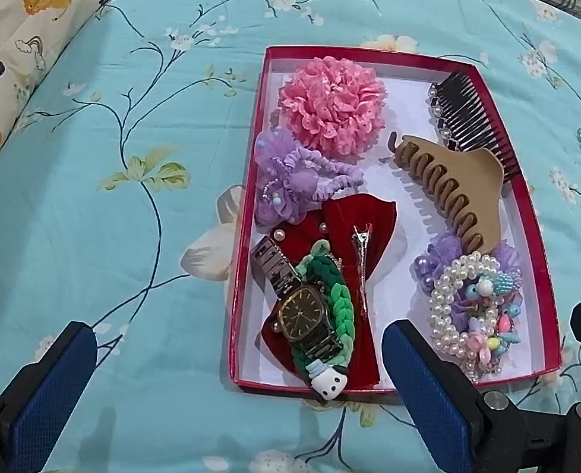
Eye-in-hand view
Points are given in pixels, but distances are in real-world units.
Query: Point (x=254, y=14) from point (x=469, y=181), distance?
Result: 31.1 centimeters.
Query: Point (x=244, y=303) from point (x=109, y=471), distance?
Result: 14.8 centimeters.
Query: Point (x=347, y=15) from point (x=375, y=113), distance?
Result: 19.6 centimeters.
Query: What's the camera depth reading for point (x=244, y=303)?
Result: 24.3 centimeters.
Query: Point (x=109, y=471) and point (x=469, y=181): how much farther off is the second one?
Result: 6.9 centimeters.
Query: From the camera, how far is point (x=37, y=50)?
Result: 33.1 centimeters.
